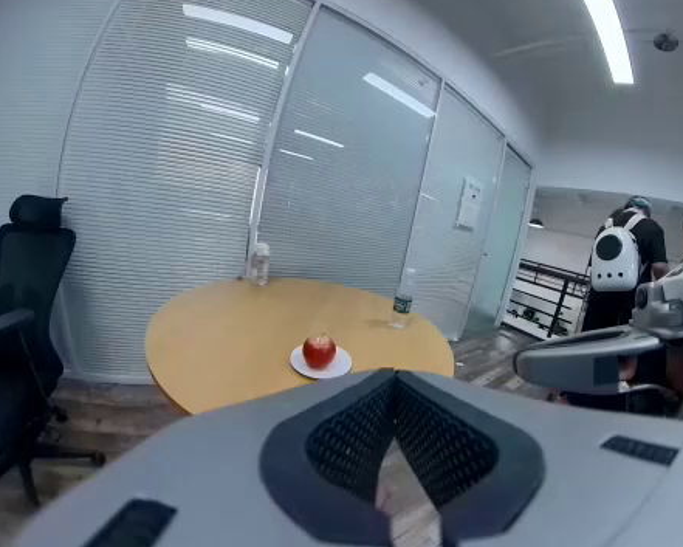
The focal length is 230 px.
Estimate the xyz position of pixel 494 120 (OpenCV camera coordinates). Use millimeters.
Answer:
(1462, -1554, 1724)

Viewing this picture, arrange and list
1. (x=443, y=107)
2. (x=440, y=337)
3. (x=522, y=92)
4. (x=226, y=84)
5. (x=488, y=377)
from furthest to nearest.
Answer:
1. (x=522, y=92)
2. (x=488, y=377)
3. (x=443, y=107)
4. (x=226, y=84)
5. (x=440, y=337)

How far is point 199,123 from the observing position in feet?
3.054

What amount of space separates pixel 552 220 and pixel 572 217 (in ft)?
1.287

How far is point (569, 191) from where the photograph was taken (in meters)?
2.084

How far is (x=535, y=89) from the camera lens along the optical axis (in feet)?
6.451

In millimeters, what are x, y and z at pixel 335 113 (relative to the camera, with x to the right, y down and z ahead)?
(-68, -900, 1178)

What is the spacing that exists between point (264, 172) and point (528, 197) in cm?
325.5

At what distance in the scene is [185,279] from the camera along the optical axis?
3.650 ft

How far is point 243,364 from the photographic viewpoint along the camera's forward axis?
517mm

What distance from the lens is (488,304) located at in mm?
2581

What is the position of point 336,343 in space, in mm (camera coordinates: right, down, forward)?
(-17, 202, 674)

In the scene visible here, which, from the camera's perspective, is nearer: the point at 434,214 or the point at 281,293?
the point at 281,293

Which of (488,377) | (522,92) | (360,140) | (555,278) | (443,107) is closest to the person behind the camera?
(360,140)

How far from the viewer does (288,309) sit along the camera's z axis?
33.78 inches

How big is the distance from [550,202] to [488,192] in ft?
8.908

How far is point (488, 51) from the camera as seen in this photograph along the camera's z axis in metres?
1.450

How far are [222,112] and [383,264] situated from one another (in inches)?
51.19

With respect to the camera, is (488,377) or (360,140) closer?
(360,140)

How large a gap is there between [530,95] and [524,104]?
312 mm

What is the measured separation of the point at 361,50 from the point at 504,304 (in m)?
3.317

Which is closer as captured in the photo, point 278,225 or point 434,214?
point 278,225

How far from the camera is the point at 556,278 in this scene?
2.355m
